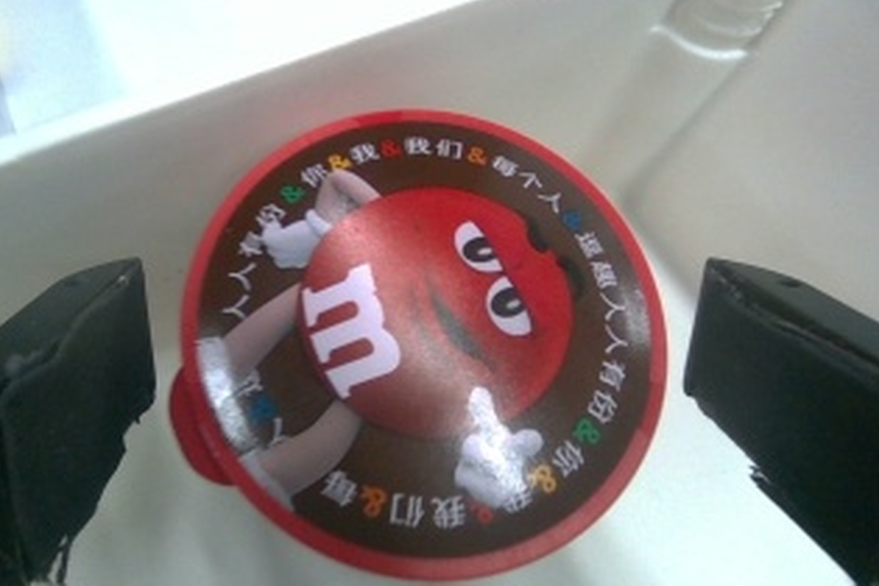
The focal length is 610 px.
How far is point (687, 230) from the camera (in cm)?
15.9
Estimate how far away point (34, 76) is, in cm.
18.5
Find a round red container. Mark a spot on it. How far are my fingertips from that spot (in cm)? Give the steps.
Where the fingertips would meet: at (415, 285), depth ~ 11.2 cm
Round red container: at (419, 389), depth ~ 7.3 cm
Forward = object depth - fingertip depth = 7.3 - 11.2 = -3.9 cm
Right of the fingertips ~ -0.2 cm
Down from the fingertips ~ 1.0 cm
Distance = sqrt(forward**2 + right**2 + down**2) = sqrt((-3.9)**2 + (-0.2)**2 + 1.0**2) = 4.0 cm
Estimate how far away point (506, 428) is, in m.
0.072
